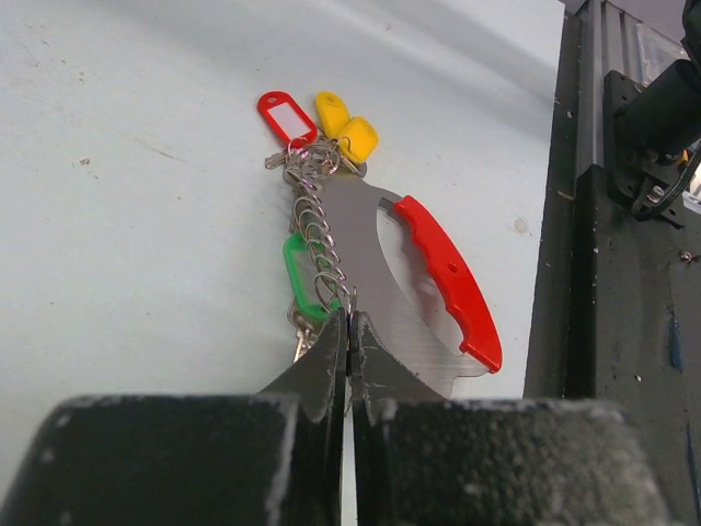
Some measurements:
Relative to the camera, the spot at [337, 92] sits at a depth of 29.5 cm.
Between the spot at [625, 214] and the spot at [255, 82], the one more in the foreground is the spot at [255, 82].
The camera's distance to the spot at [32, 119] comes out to 20.8 cm.
